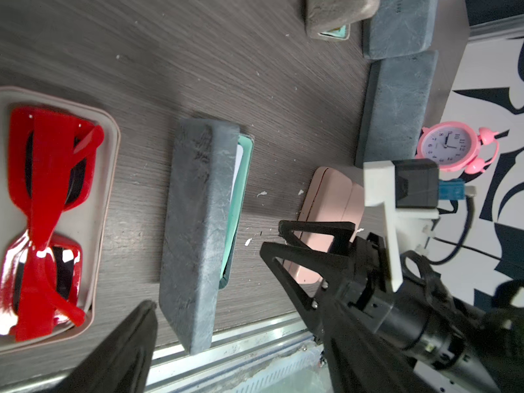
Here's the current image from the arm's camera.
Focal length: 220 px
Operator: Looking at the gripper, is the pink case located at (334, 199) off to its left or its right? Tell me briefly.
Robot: Going by the photo, right.
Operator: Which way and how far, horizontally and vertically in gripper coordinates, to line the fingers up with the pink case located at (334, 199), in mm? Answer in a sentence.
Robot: Move 144mm right and 66mm down.
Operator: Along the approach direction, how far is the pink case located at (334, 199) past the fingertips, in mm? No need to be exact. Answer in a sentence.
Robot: I'd say 214mm.
